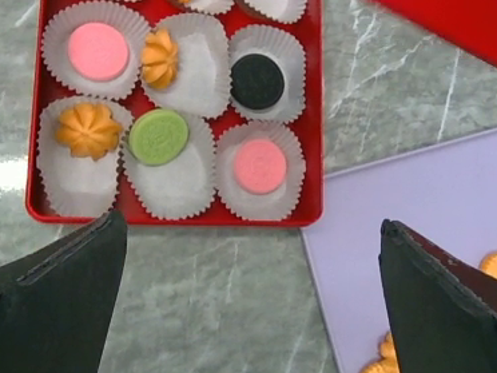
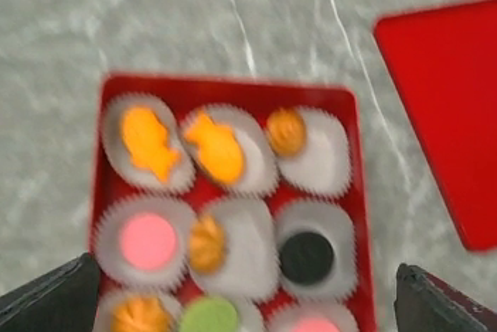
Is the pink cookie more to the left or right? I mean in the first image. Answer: left
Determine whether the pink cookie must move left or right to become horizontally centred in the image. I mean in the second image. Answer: right
